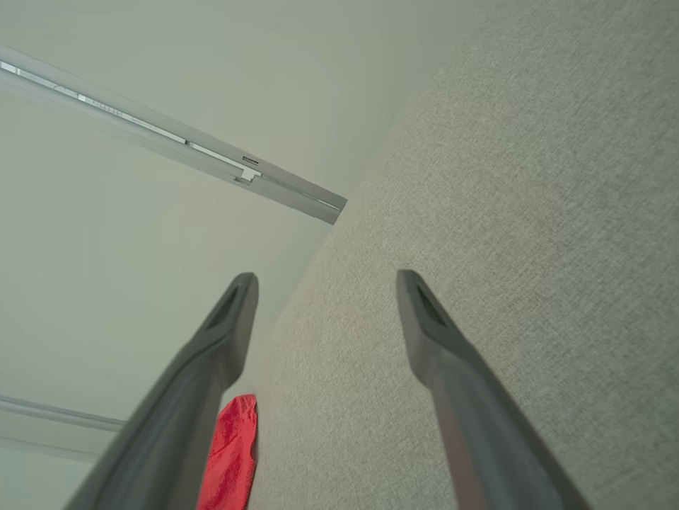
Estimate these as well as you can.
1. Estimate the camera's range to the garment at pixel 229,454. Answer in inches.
18.6
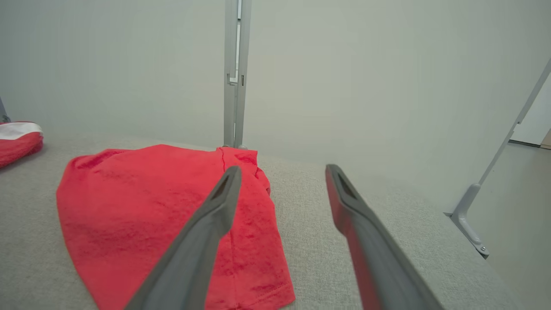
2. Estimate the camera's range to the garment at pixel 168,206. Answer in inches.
9.0
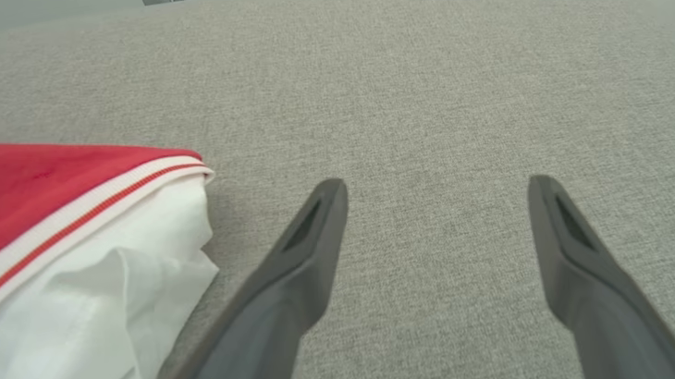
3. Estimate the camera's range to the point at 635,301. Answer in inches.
2.6
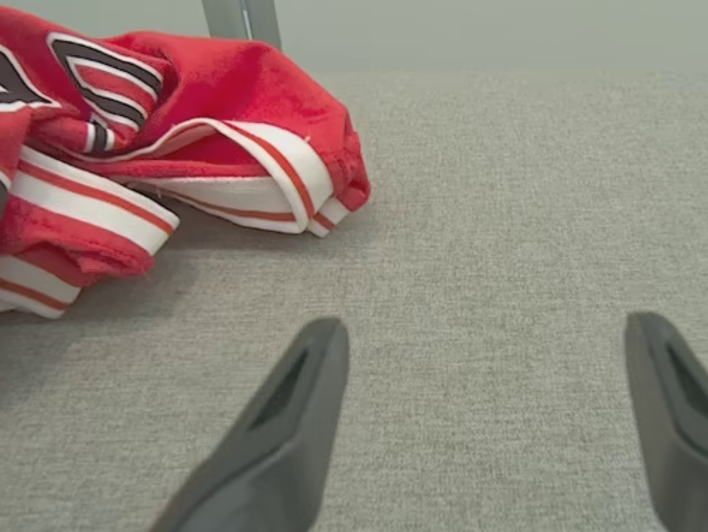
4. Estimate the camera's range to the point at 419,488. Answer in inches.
7.6
